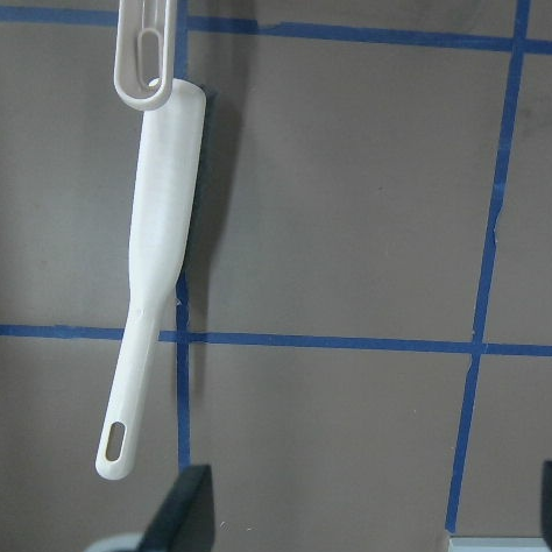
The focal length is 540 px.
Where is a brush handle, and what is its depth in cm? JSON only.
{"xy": [172, 127], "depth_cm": 35.1}
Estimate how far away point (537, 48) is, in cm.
39.3
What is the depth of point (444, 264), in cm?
43.4
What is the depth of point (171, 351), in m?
0.443
